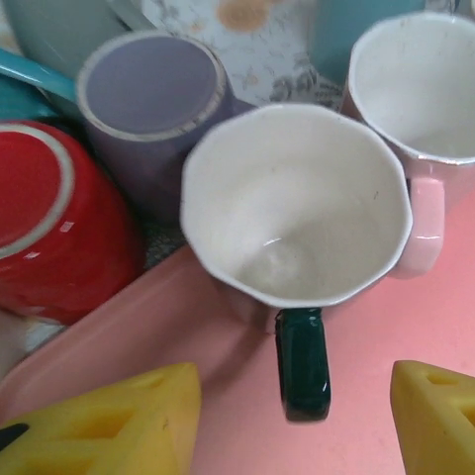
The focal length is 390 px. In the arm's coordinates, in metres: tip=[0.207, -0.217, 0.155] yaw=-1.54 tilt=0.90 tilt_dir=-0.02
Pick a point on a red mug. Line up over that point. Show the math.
Red mug: pixel (57, 244)
Spot straight below the gripper: (288, 390)
Error right in the image ~ -0.098 m
Error up in the image ~ 0.060 m
Image right, in the arm's axes = (cos(yaw), sin(yaw)) = (cos(-1.54), sin(-1.54)) = (0.031, -1.000)
Image up, in the arm's axes = (-sin(yaw), cos(yaw)) = (1.000, 0.031)
Move = error right * image right + error up * image up = -0.098 * (0.031, -1.000) + 0.060 * (1.000, 0.031) = (0.057, 0.100) m
Target = tip + move = (0.207, -0.217) + (0.057, 0.100) = (0.264, -0.117) m
Distance to move = sqrt(0.057**2 + 0.100**2) = 0.115 m
Lined up already (within 0.02 m)? 0.115 >= 0.02, so no
